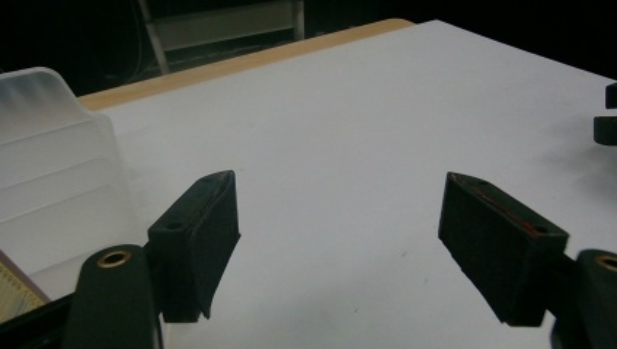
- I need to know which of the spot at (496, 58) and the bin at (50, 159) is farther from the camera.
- The spot at (496, 58)
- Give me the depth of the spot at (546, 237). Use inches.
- Approximately 2.5 in
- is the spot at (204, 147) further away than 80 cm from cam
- No
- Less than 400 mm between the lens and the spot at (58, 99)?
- Yes
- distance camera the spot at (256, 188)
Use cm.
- Approximately 26.5 cm
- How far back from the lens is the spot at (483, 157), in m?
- Approximately 0.289 m
